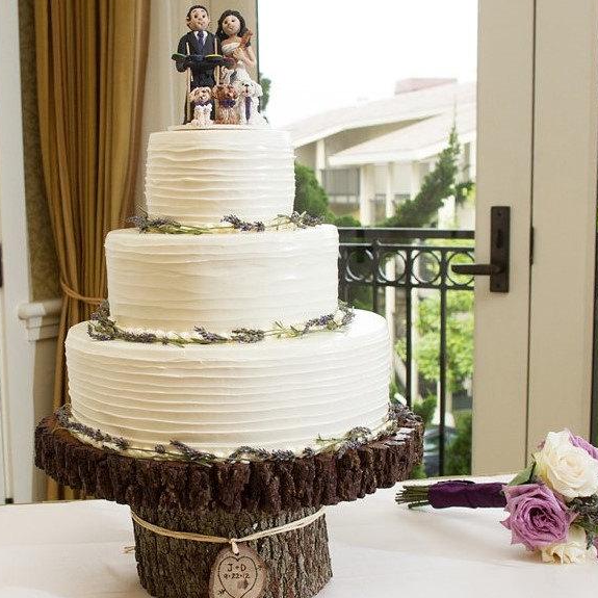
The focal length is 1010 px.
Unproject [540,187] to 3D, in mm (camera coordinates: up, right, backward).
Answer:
(281, 609, -2540)

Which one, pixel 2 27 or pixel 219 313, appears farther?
pixel 2 27

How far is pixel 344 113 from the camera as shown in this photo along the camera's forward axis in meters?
2.82

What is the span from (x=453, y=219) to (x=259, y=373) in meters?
1.64

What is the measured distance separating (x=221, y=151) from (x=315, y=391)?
33 cm

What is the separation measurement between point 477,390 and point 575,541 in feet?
4.33

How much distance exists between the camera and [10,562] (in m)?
1.39

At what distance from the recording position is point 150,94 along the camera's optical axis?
289 cm

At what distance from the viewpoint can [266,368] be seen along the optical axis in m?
1.14

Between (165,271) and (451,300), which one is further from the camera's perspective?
(451,300)

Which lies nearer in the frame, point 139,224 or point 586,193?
point 139,224

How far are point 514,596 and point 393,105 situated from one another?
1755 mm

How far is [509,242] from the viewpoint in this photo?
257cm

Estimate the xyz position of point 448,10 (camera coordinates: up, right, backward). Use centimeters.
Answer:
(75, 39, -263)

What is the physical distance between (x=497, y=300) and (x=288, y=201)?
54.8 inches

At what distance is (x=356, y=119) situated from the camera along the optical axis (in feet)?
9.21

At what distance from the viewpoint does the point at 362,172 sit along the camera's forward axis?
2.81 metres

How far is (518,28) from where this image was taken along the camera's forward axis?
8.29ft

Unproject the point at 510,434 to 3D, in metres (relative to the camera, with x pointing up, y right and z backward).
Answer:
(-0.35, 0.55, -2.64)

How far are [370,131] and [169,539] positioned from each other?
1.76m

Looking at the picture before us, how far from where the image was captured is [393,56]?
8.96 ft
